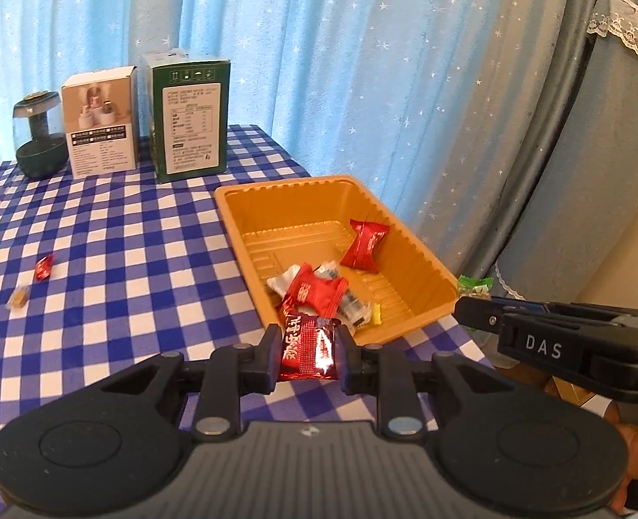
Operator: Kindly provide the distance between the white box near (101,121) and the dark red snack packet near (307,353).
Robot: They're about 554 mm apart.
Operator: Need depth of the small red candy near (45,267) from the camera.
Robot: It's 302 mm away.
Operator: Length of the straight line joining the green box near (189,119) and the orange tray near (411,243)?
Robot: roughly 380 mm
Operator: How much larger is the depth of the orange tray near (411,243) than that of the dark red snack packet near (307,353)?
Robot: 249 mm farther.
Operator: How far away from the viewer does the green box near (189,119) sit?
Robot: Looks like 455 mm.
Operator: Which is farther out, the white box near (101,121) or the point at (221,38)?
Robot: The point at (221,38), it's more distant.
